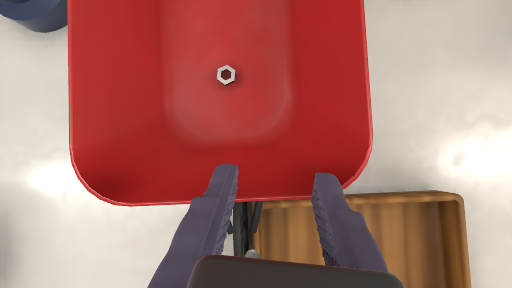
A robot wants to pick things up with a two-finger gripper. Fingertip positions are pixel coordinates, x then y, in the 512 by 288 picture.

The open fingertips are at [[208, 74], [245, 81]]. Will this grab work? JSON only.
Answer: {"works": true}

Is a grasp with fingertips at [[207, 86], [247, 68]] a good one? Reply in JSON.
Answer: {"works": true}

